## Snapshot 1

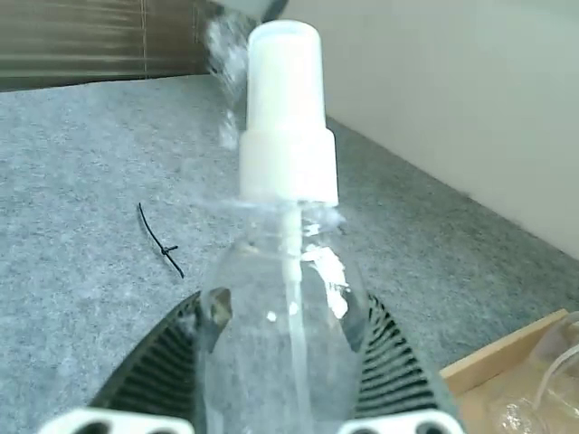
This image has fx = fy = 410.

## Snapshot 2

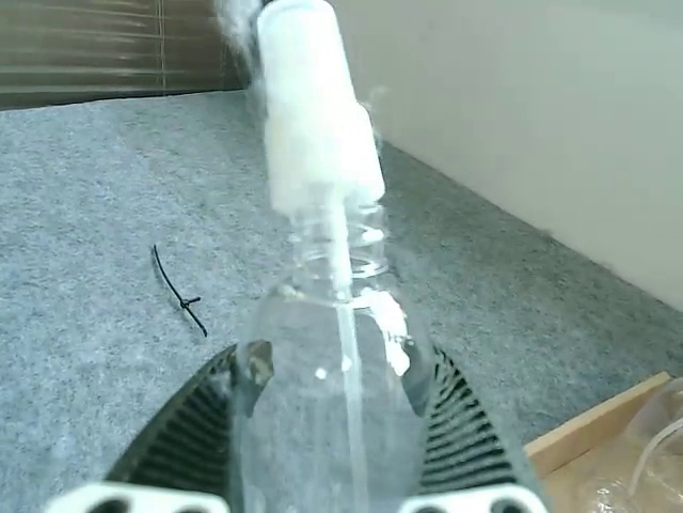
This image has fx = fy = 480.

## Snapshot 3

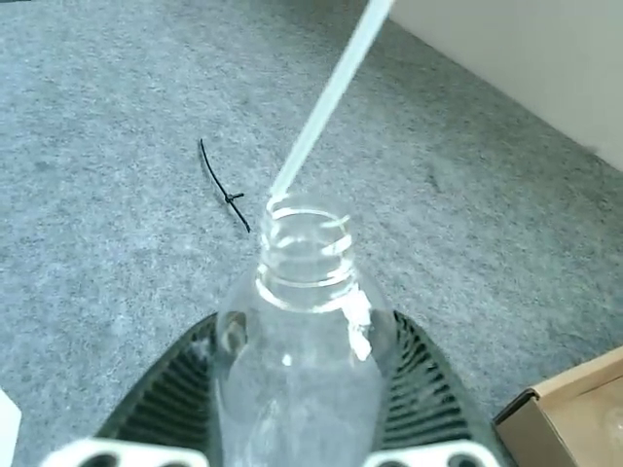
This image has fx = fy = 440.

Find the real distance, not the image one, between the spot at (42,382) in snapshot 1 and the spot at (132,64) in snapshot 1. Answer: 55.2 centimetres
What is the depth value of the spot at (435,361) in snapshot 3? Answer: 9.7 centimetres
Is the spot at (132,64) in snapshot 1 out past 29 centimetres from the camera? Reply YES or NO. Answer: YES
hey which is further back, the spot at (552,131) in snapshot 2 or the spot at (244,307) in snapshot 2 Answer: the spot at (552,131) in snapshot 2
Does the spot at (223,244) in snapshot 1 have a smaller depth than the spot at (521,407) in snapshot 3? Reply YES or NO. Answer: NO
